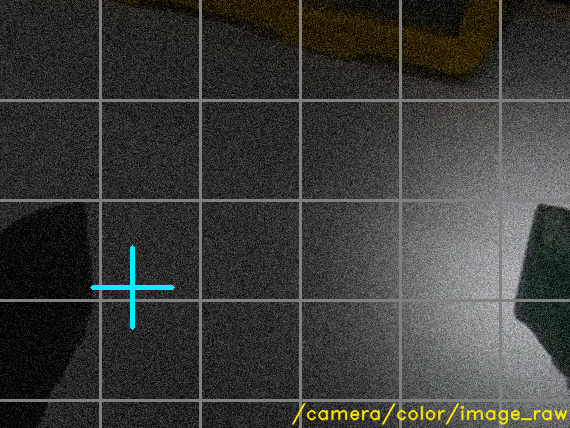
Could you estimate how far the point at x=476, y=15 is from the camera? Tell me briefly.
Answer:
Approximately 11.0 inches.
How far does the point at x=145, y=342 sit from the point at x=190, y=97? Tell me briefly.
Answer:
Roughly 6.4 inches in a straight line.
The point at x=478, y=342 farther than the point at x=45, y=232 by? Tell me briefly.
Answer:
4.1 inches.
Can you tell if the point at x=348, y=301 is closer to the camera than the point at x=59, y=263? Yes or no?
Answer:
No.
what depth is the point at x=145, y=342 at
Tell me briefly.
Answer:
Depth: 6.9 inches.
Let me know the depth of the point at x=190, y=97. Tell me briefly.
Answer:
It's roughly 11.6 inches from the lens.
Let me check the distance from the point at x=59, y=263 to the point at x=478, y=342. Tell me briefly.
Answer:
It comes to 5.8 inches.
